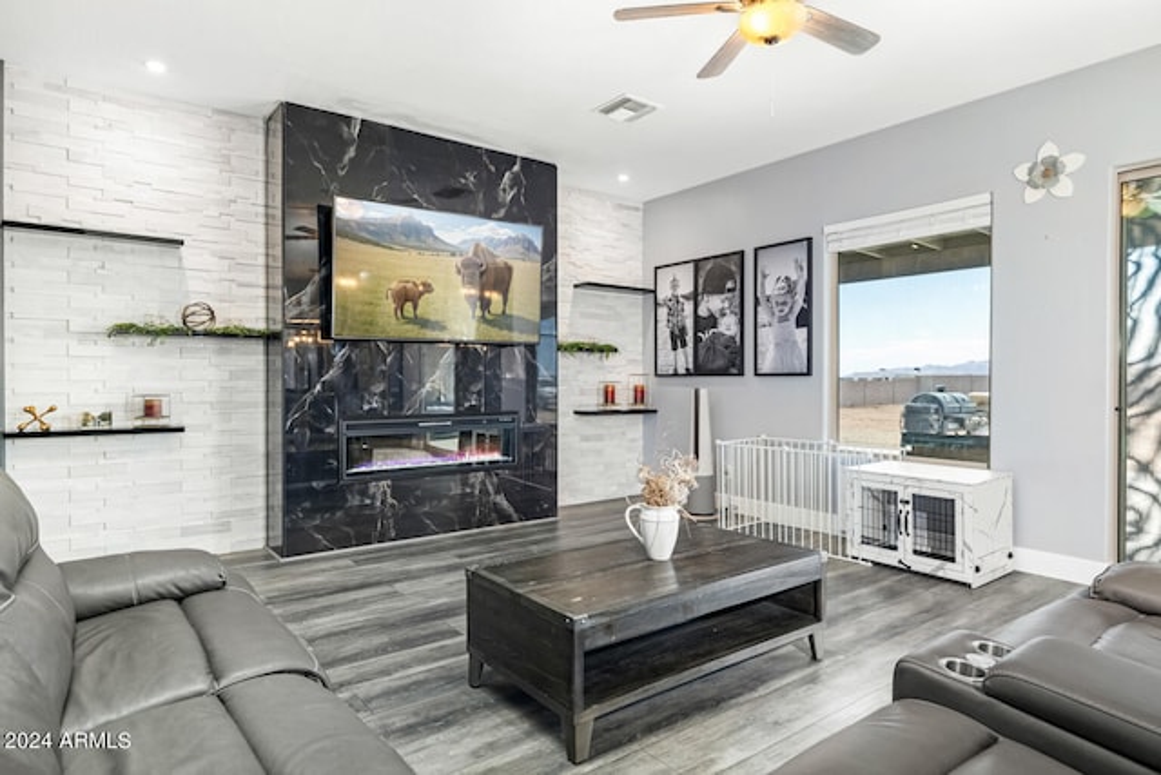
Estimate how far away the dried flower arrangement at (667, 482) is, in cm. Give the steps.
Opposite edges: (637, 476), (697, 476)
Physical size: about 25.0 cm
Size in the image = 697 - 637 = 60 px
Focal length: about 650 px
Distance = focal length * physical size / size in the image = 650 * 25.0 / 60 = 270.8 cm
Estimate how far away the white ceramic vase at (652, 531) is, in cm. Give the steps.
Opposite edges: (652, 505), (652, 560)
Physical size: about 22.8 cm
Size in the image = 560 - 505 = 55 px
Distance = focal length * physical size / size in the image = 650 * 22.8 / 55 = 269.5 cm
